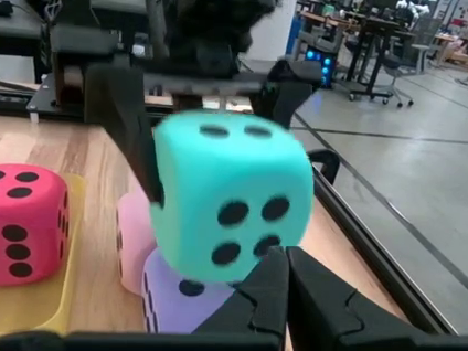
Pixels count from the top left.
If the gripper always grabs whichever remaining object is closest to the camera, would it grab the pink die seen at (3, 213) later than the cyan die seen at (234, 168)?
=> yes
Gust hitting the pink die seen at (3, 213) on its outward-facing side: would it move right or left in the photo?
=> right
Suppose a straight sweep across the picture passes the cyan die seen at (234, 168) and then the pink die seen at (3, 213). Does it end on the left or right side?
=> left
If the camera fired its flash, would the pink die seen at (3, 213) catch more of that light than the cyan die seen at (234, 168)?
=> no
